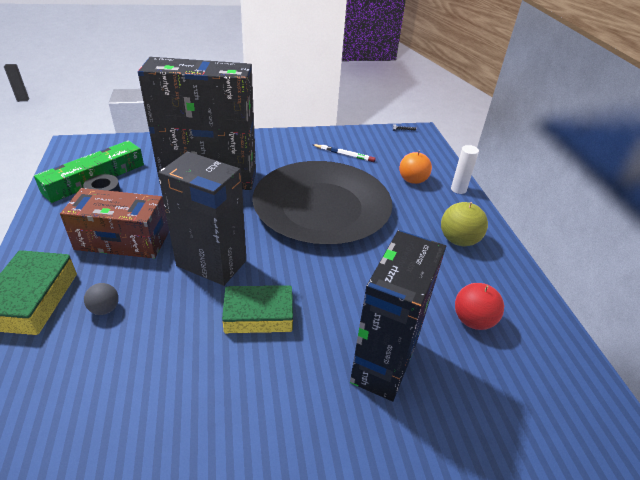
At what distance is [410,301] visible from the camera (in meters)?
0.466

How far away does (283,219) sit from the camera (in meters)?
0.818

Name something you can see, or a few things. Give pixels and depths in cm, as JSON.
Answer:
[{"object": "box", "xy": [205, 216], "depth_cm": 62.9}, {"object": "pencil", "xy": [346, 153], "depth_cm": 99.6}]

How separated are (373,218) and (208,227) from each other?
0.305m

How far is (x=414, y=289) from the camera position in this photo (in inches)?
18.81

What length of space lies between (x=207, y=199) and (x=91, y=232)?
23.0 centimetres

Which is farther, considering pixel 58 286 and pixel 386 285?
pixel 58 286

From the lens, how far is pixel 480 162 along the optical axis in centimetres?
121.5

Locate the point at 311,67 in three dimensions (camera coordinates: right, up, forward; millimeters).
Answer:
(-45, 910, 2529)

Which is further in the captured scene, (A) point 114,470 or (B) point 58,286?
(B) point 58,286

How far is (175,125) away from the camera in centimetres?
80.8

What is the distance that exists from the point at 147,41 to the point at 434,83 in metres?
2.374

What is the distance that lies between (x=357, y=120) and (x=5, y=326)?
273.8 centimetres

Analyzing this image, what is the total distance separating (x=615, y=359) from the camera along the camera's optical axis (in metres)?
0.818

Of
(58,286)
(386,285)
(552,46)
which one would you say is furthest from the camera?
(552,46)

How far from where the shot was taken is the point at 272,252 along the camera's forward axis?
766 millimetres

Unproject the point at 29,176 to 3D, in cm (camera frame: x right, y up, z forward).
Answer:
(-148.8, 32.5, 245.4)

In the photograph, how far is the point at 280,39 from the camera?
2.407 m
